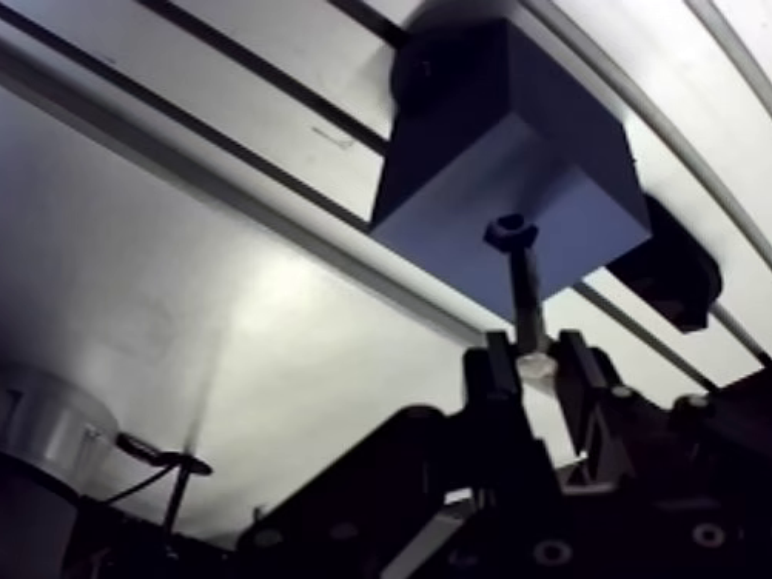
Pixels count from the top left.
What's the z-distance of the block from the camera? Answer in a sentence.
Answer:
From the viewpoint of this photo, the block is 18.5 cm away.
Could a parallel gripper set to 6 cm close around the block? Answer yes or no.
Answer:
No.
